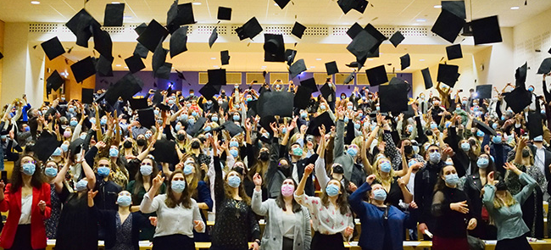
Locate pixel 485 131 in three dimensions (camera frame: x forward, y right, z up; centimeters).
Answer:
(849, 337, -11)

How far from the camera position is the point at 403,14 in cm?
1404

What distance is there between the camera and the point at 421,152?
767 centimetres

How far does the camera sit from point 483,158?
568 centimetres

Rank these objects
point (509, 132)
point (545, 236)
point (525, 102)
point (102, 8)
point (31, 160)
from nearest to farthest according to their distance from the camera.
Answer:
point (31, 160) → point (545, 236) → point (525, 102) → point (509, 132) → point (102, 8)

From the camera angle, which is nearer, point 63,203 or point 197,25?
point 63,203

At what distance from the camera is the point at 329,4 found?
42.6 feet

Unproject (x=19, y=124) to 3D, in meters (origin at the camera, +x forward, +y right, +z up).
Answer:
(9.75, -4.83, 0.02)

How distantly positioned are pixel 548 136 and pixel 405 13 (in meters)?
6.29

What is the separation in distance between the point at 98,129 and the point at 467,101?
10873mm

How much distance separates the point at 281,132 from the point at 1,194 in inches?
159

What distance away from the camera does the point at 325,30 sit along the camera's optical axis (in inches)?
601

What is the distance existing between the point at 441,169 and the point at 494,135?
121 inches

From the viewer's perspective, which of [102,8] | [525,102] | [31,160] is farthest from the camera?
[102,8]

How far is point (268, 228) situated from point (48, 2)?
1049 cm

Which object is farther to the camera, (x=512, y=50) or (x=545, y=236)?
(x=512, y=50)

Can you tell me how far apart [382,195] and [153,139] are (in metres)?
2.92

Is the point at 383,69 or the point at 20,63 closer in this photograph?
the point at 383,69

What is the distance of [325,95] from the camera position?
337 inches

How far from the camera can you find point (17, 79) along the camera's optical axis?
14.5 m

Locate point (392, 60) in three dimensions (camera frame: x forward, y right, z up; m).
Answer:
(20.28, 4.49, 2.49)

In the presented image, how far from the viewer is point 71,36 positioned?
573 inches

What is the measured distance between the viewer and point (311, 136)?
7.26 metres
